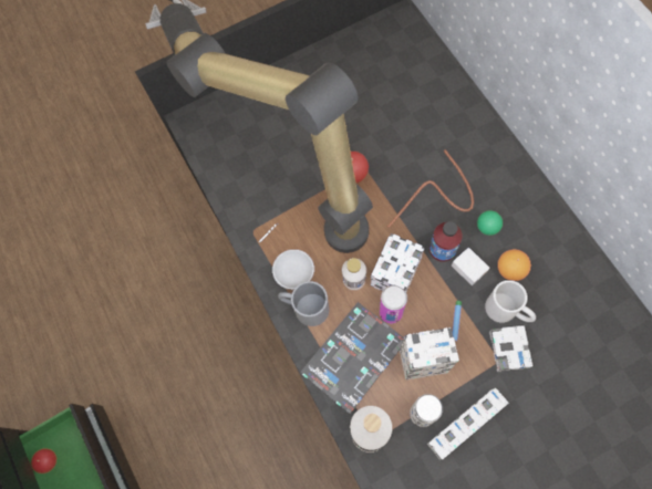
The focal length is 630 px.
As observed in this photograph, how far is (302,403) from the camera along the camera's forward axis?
224.3 cm

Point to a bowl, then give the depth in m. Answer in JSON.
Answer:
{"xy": [292, 269], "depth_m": 1.476}

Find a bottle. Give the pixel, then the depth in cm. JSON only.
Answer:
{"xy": [445, 241], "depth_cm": 137.2}

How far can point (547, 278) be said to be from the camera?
144.5cm

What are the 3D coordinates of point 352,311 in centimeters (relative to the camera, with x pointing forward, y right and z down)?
(142.3, 6.0, 15.0)

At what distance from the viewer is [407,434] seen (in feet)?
4.42

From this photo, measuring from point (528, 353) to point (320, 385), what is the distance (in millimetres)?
451

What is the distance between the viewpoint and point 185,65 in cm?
112.2

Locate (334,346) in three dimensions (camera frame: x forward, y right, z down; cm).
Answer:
(139.8, 2.0, 22.5)

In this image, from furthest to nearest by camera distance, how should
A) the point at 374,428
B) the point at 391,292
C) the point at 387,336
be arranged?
the point at 387,336
the point at 391,292
the point at 374,428

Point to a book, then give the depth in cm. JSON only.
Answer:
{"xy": [353, 357], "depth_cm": 138.8}

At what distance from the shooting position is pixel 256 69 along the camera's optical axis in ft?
3.49

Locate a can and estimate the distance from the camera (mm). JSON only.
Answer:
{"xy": [392, 303], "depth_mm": 1304}

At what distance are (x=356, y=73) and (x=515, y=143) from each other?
444mm

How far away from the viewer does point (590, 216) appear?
1.44m

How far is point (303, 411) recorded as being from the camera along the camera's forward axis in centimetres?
223.4

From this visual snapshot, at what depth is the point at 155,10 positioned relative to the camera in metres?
1.30

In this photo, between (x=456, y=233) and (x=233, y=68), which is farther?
(x=456, y=233)

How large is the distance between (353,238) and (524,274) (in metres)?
0.39

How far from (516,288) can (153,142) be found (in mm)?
1773
